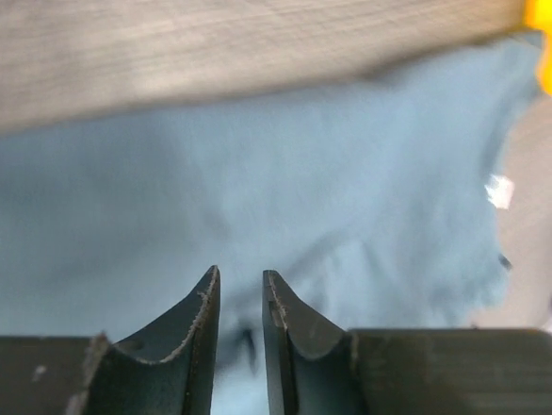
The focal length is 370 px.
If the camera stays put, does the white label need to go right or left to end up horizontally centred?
Left
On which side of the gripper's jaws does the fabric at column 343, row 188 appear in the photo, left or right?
Right
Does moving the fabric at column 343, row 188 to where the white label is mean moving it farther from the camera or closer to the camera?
Farther
